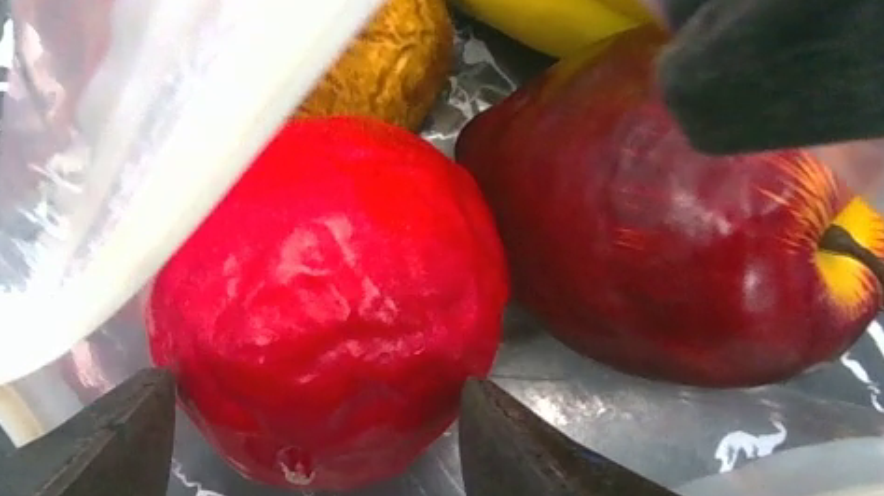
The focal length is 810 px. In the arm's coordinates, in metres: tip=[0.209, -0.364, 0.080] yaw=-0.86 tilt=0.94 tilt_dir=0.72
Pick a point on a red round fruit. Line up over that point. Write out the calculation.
Red round fruit: at (325, 308)
Going straight down, the gripper lands at: (311, 394)
Offset right in the picture ≈ 0.002 m
Offset up in the picture ≈ 0.015 m
Picture right, in the arm's axes = (cos(yaw), sin(yaw)) = (cos(-0.86), sin(-0.86)) = (0.652, -0.758)
Picture up, in the arm's axes = (-sin(yaw), cos(yaw)) = (0.758, 0.652)
Move = offset right * picture right + offset up * picture up = 0.002 * (0.652, -0.758) + 0.015 * (0.758, 0.652) = (0.013, 0.008) m
Target = tip + move = (0.209, -0.364) + (0.013, 0.008) = (0.222, -0.356) m
Distance to move = sqrt(0.013^2 + 0.008^2) = 0.015 m
Lined up to begin with (within 0.02 m)? 0.015 < 0.02, so yes
